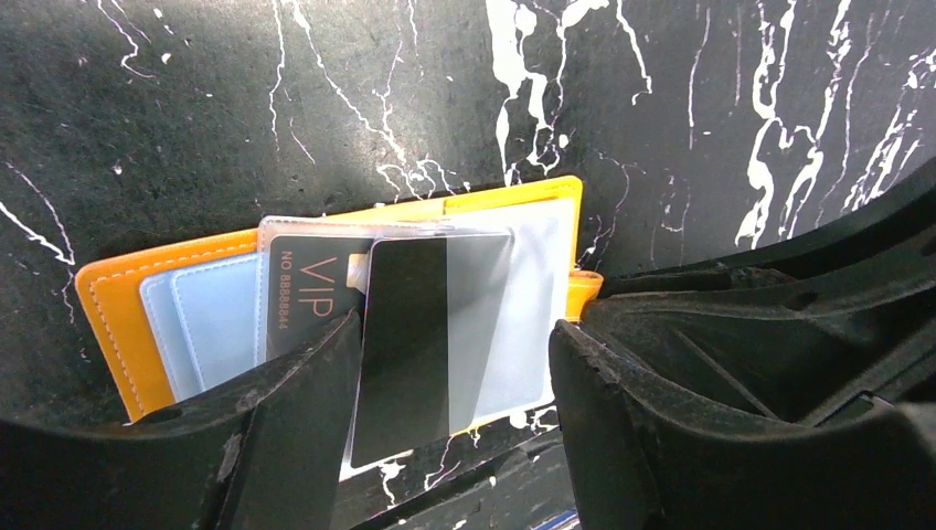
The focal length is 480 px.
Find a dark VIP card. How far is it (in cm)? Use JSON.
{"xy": [314, 297], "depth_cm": 14.5}
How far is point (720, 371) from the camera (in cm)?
16.7
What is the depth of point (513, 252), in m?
0.17
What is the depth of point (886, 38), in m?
0.24
